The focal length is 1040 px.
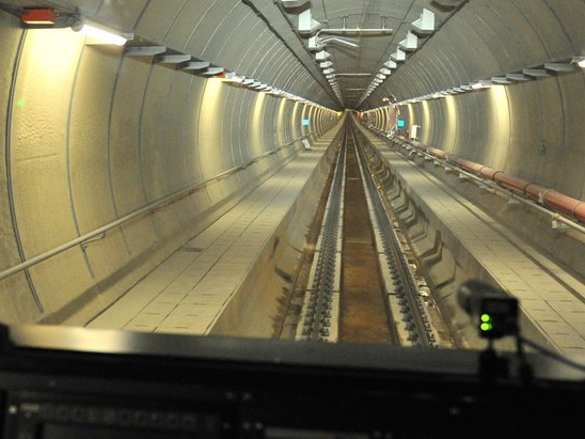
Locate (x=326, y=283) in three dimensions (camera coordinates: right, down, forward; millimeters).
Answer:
(541, 1045, 17038)

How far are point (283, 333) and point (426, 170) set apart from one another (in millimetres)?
21936

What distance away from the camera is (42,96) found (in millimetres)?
9215

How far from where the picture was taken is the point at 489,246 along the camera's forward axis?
55.0ft

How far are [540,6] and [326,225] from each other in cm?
1164

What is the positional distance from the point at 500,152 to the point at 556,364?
1981 cm

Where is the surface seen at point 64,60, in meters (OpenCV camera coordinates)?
(-2.13, -1.49, 9.57)

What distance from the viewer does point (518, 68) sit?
57.6ft

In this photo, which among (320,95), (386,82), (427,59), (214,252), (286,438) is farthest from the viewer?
(320,95)

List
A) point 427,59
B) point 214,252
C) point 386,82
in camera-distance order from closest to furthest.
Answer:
point 214,252
point 427,59
point 386,82

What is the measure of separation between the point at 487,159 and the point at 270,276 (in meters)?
10.1

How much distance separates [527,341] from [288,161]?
3809 cm

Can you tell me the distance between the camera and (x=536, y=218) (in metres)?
17.2

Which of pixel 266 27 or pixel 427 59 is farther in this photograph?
pixel 427 59

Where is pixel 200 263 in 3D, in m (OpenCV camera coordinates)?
(-1.26, 0.60, 14.12)

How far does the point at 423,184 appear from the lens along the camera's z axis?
96.6 feet

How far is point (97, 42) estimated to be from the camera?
396 inches

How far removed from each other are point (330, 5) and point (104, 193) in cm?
926

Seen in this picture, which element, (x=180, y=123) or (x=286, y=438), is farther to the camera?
(x=180, y=123)

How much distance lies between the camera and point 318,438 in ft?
9.93

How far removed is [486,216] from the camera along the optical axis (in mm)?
21414

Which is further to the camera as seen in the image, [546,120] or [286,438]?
[546,120]

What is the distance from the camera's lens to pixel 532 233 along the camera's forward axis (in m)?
17.3
